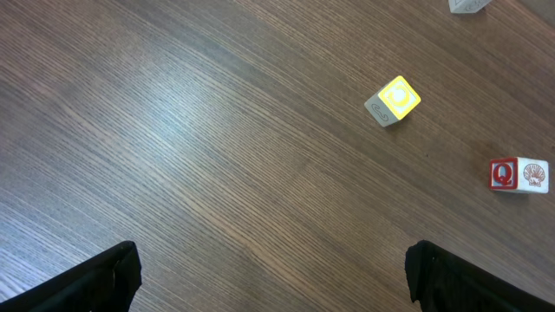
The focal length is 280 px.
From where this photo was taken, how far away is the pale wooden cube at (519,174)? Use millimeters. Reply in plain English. The pale wooden cube at (519,174) sits 249 millimeters from the camera.
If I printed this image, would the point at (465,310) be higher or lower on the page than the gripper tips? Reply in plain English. The point at (465,310) is lower in the image.
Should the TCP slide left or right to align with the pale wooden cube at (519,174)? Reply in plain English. With the gripper as reference, the pale wooden cube at (519,174) sits to the right.
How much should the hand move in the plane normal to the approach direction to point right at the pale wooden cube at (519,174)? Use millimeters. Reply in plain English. The sideways and vertical offset from the gripper's axis to the pale wooden cube at (519,174) is 215 millimeters right and 52 millimeters down.
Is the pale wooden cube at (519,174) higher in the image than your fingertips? Yes.
